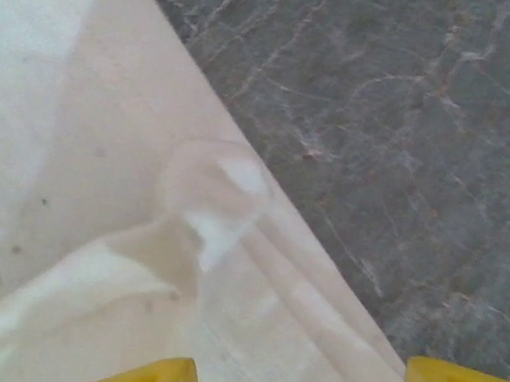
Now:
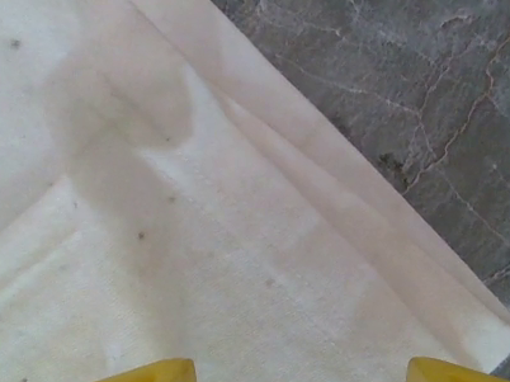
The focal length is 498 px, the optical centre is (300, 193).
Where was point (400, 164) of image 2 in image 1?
out of view
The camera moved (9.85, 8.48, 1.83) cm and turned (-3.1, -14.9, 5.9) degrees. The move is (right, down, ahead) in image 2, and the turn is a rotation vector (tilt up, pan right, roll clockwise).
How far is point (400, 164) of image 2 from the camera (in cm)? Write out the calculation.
Same point in image 1: out of view, so can't triangulate
Depth by eye ≈ 12.2 cm
